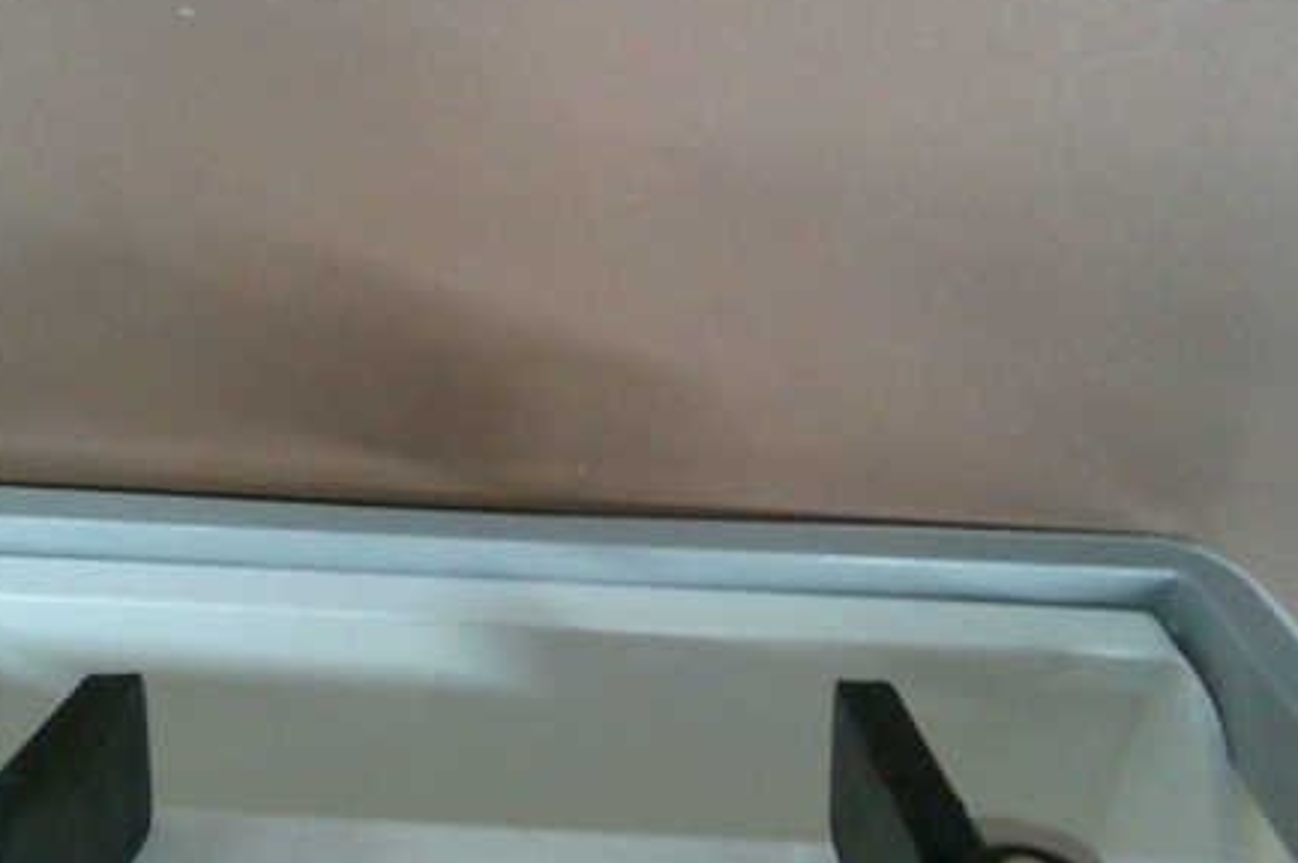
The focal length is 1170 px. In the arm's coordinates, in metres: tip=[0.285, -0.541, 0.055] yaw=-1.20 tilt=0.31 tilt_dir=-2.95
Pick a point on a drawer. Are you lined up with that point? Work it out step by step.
Drawer: pixel (496, 624)
Where the gripper would land: (491, 742)
Gap right in the image ≈ -0.004 m
Gap up in the image ≈ -0.010 m, ignoring height (the point only appears above the landing spot because of the viewpoint)
Image right, in the arm's axes = (cos(yaw), sin(yaw)) = (cos(-1.20), sin(-1.20)) = (0.362, -0.932)
Image up, in the arm's axes = (-sin(yaw), cos(yaw)) = (0.932, 0.362)
Move = gap right · image right + gap up · image up = -0.004 · (0.362, -0.932) + (-0.010) · (0.932, 0.362) = (-0.011, 0.000) m
New position = tip + move = (0.285, -0.541) + (-0.011, 0.000) = (0.274, -0.541) m
Length of the move = √((-0.011)² + 0.000²) = 0.011 m
Lined up (within 0.02 m)? 0.011 < 0.02, so yes
